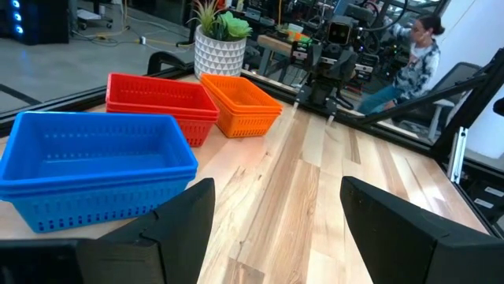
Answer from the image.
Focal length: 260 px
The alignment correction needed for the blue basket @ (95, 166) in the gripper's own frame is 20 centimeters left and 7 centimeters down.
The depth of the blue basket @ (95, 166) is 30 centimeters.
